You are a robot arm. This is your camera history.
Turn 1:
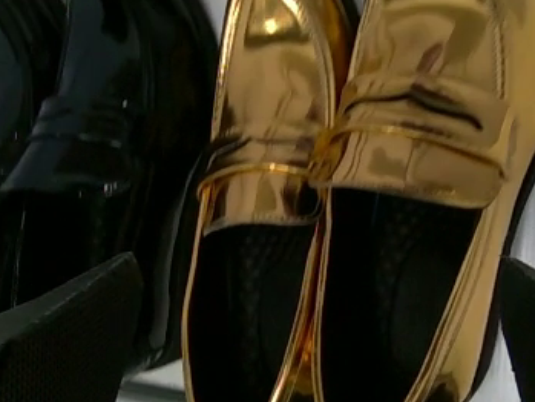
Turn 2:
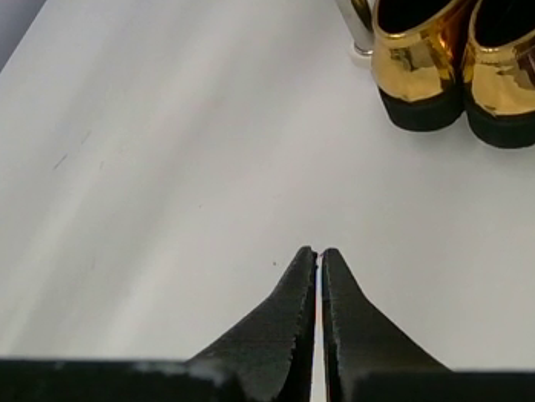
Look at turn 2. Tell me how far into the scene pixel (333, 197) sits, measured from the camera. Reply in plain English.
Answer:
56.0 cm or so.
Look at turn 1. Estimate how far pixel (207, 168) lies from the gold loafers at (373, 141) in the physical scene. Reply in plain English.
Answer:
My estimate is 10.4 cm.
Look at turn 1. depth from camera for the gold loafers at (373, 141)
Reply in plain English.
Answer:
Roughly 24.2 cm.
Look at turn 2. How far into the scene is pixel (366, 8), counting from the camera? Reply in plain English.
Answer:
Close to 49.5 cm.
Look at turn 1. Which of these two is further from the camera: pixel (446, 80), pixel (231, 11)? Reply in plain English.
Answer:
That would be pixel (231, 11).
